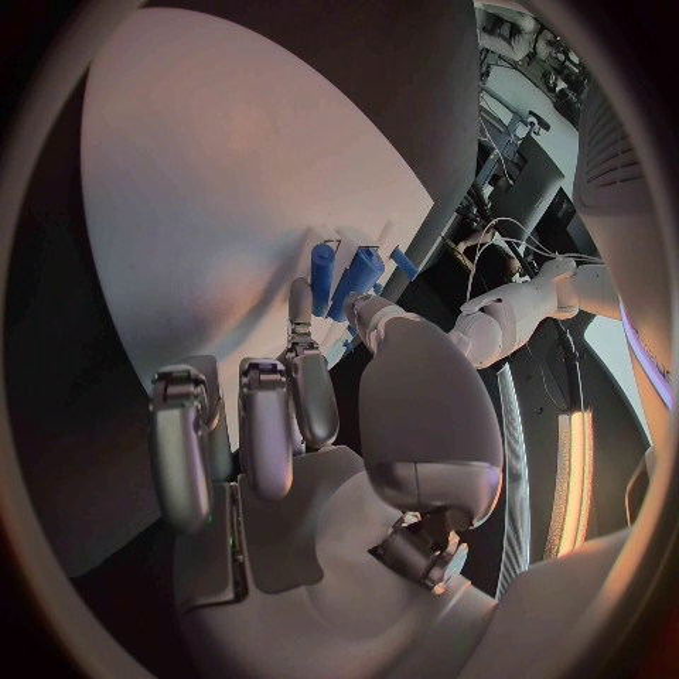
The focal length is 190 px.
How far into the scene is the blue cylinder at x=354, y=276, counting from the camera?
approximately 0.145 meters
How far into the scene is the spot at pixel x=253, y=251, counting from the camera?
approximately 0.091 meters
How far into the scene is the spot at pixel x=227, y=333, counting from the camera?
approximately 0.112 meters
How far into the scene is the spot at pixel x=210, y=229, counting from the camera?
approximately 0.065 meters
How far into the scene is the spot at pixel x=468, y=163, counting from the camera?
approximately 0.292 meters
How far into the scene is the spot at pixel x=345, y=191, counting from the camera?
approximately 0.113 meters
